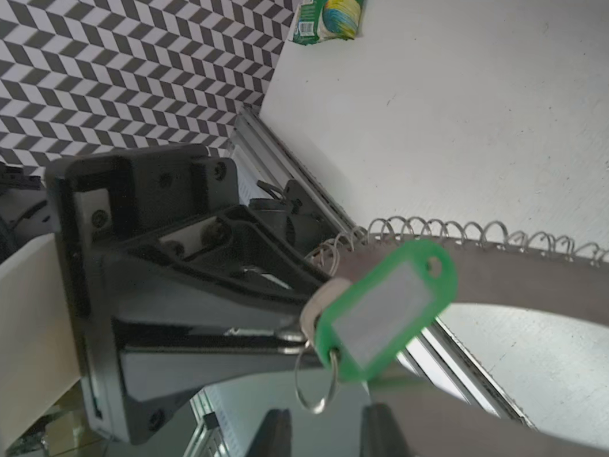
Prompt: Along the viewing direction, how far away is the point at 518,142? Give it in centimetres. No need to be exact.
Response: About 35 cm

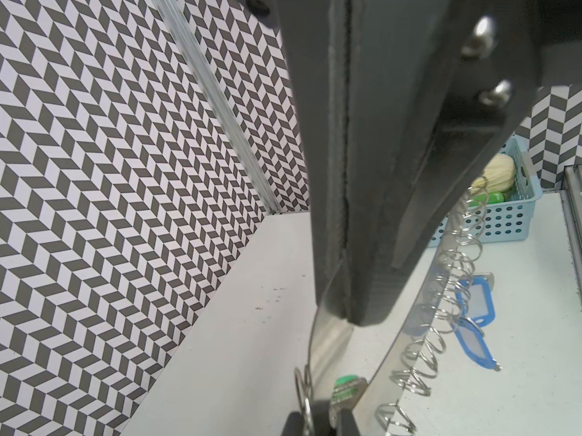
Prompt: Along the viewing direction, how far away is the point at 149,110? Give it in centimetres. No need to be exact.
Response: About 61 cm

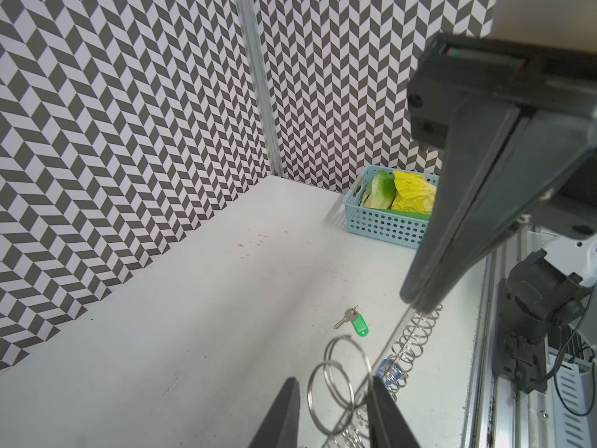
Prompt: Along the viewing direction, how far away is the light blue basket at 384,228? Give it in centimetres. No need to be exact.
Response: About 56 cm

